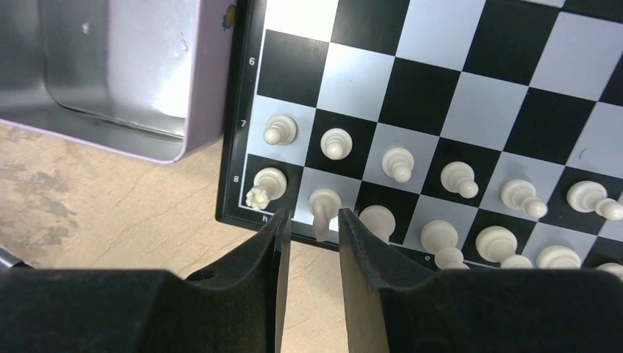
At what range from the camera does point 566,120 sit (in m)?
0.149

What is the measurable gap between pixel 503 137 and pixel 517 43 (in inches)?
1.67

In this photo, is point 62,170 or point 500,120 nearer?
point 500,120

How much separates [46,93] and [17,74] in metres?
0.018

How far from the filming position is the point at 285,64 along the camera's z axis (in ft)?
0.513

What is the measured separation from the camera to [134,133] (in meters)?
0.178

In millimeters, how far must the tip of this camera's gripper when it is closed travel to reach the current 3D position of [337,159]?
35

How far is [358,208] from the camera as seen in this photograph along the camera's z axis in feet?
0.575

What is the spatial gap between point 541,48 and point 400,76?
0.062 meters

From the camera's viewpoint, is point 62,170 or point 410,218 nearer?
point 410,218

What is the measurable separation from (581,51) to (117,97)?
23.9 centimetres

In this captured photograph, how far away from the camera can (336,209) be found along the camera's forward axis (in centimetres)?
17.3

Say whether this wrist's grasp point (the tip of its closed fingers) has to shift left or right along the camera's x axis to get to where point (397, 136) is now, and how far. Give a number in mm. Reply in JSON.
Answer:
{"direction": "right", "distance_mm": 42}

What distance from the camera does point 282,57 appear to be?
0.155 meters

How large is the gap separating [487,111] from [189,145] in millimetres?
140

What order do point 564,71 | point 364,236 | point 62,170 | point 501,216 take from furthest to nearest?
point 62,170 > point 501,216 > point 564,71 > point 364,236

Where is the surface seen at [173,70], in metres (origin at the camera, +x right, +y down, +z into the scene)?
(-0.081, -0.062, 0.178)

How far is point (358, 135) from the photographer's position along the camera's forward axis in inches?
6.40

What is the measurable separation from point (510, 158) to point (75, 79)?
245 mm

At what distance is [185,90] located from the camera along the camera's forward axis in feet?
0.592

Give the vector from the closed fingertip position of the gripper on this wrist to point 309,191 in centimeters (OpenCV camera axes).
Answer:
(-0.3, -1.0, 2.6)

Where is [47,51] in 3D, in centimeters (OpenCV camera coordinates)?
(-15.6, -7.5, 18.2)

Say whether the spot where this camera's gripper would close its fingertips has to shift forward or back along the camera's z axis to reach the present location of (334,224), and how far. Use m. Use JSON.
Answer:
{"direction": "forward", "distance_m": 0.026}

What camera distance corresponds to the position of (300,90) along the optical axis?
0.159 meters

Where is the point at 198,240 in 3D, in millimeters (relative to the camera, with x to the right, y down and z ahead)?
(-80, 40, 215)

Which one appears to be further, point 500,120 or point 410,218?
point 410,218

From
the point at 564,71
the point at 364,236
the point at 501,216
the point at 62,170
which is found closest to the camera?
the point at 364,236
